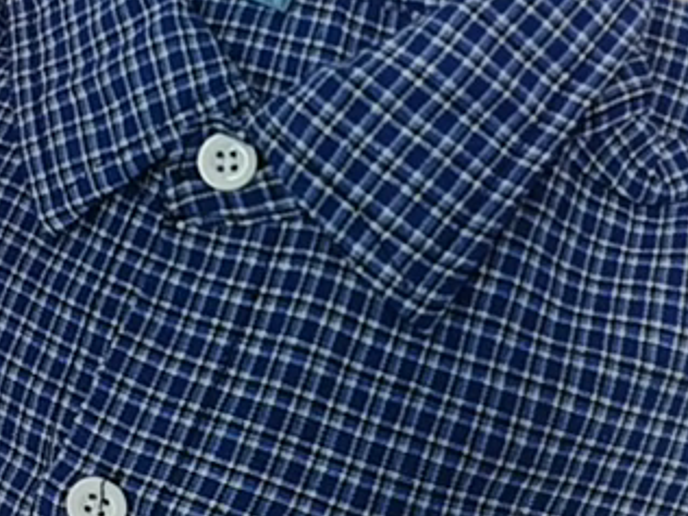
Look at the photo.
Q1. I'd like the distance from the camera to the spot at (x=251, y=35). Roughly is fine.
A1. 167 millimeters.

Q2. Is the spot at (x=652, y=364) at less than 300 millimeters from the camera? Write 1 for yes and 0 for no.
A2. 1

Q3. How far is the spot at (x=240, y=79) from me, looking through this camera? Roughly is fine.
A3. 159 millimeters.

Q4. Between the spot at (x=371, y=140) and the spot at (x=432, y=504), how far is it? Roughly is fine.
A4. 72 millimeters.

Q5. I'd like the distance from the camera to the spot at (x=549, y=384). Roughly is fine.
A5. 143 millimeters.

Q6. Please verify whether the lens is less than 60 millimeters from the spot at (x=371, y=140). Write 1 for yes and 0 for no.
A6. 0

